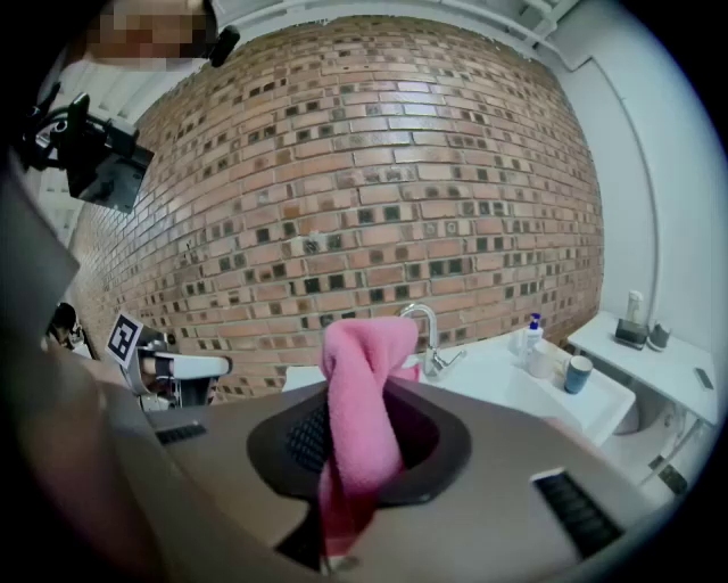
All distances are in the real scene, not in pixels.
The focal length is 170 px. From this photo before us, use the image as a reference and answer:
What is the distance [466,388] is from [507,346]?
0.279 m

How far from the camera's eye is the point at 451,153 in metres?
0.435

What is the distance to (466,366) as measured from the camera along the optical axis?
20.27 inches

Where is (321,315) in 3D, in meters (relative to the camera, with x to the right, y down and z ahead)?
(-0.137, 0.086, 0.541)

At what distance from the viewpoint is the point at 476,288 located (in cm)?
53.2

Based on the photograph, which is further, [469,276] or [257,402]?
[469,276]

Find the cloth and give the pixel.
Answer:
(362,400)

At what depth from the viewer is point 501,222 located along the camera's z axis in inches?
19.05

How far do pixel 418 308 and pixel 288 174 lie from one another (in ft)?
1.806

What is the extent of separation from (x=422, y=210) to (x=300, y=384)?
696 mm

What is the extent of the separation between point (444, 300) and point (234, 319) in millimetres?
745

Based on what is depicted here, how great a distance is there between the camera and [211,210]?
1.484 ft

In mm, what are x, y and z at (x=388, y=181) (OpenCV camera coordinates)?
(73, -318, 455)

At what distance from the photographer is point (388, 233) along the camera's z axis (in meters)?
0.488

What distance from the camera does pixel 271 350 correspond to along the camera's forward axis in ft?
1.870

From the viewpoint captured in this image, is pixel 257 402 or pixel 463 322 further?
pixel 463 322

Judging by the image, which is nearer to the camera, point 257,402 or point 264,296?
point 257,402

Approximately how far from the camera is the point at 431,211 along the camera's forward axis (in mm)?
476

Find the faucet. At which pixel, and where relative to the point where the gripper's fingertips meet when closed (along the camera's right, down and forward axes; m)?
(431,362), offset (0.220, 0.177, 0.387)
